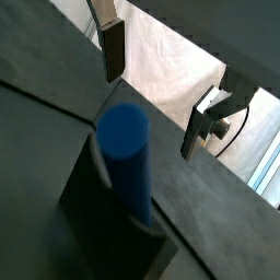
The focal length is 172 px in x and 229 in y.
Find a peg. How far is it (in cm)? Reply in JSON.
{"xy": [122, 153], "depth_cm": 11.8}
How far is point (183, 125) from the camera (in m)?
0.591
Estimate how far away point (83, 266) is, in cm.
16.6
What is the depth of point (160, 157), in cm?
45.3
